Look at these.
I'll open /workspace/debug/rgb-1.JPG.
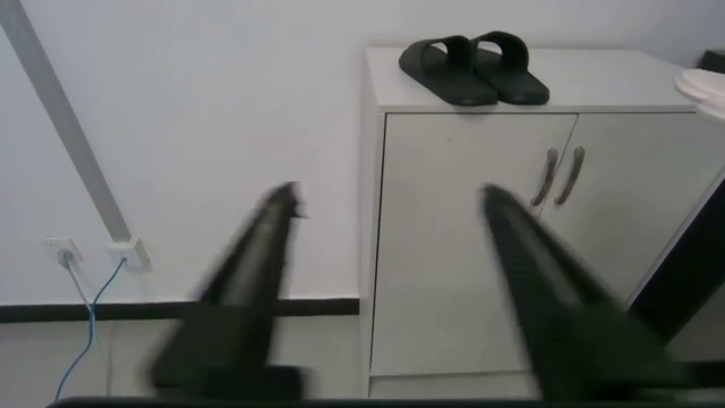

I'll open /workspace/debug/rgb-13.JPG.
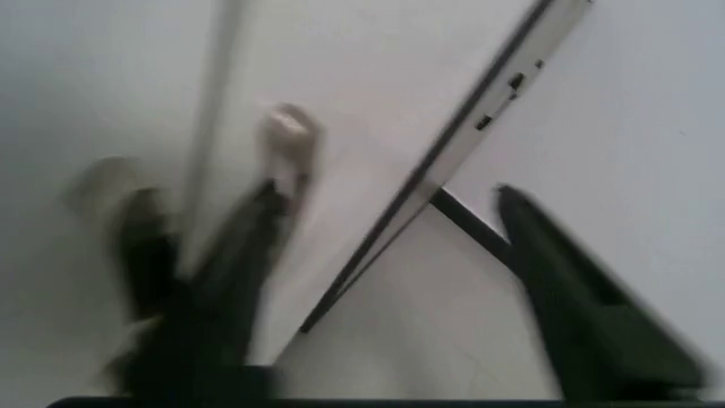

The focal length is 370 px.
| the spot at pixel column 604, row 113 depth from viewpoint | 79.4 cm |
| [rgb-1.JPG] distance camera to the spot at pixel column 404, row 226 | 45.3 cm |
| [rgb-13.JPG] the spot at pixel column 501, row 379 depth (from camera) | 91.5 cm |
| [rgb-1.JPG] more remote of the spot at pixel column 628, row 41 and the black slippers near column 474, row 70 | The spot at pixel column 628, row 41 |
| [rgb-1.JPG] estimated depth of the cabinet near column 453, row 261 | 50.4 cm |
